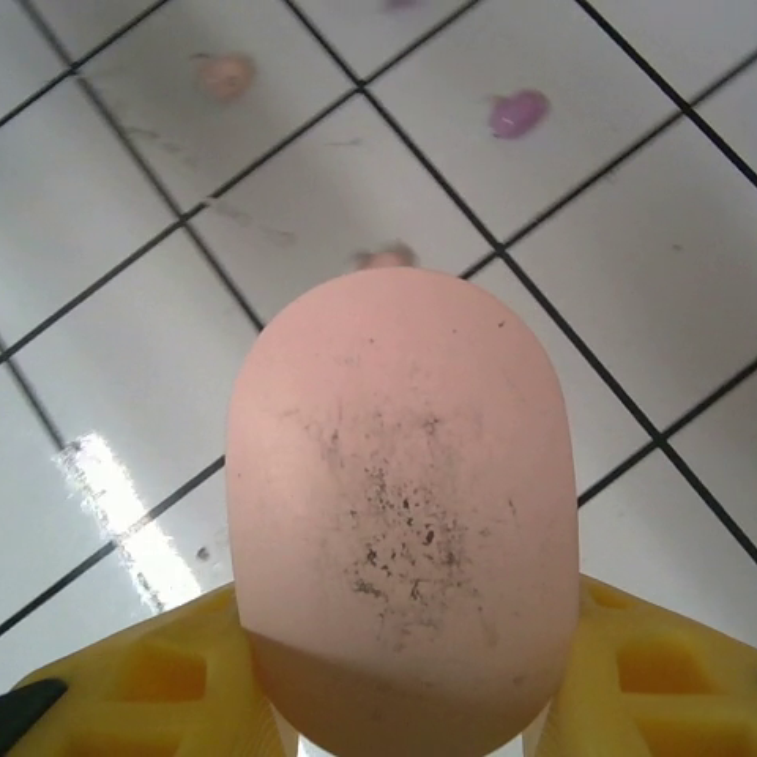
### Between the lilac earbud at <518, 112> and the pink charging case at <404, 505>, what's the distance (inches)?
9.4 in

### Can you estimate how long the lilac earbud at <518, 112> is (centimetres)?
2.9 cm

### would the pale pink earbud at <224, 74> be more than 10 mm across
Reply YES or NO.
YES

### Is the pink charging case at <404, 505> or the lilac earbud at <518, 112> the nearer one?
the pink charging case

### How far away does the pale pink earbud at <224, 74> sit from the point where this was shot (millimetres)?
287 mm

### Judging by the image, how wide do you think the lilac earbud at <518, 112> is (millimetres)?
20 mm

